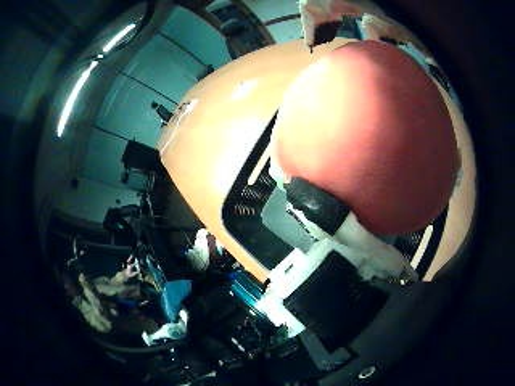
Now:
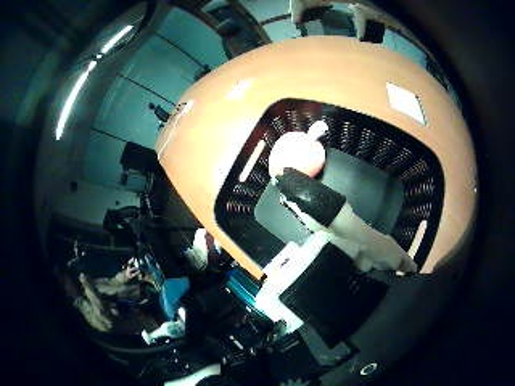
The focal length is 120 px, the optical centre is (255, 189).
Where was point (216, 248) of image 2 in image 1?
[218, 249]
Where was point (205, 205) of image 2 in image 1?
[210, 206]
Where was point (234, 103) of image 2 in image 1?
[239, 104]
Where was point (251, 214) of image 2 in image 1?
[259, 218]
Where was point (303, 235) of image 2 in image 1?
[310, 239]
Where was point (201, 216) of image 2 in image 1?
[205, 217]
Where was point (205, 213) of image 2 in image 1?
[210, 214]
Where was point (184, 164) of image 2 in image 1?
[187, 165]
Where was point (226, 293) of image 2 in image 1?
[228, 296]
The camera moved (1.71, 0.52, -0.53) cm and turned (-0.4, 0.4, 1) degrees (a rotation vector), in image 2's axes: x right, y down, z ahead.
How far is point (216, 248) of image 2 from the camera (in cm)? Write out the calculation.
Match in image 1: (218, 249)
Lens distortion: too large to triangulate
Depth by eye ~ 103.3 cm
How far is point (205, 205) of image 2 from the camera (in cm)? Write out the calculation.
Match in image 1: (210, 206)
Lens distortion: small
With the camera's turn undone = (210, 206) rotated by (0.4, -0.4, -1) degrees = (209, 206)
Disparity in x = 209 - 205 = 4 px, too small to triangulate
Depth by eye ~ 48.8 cm
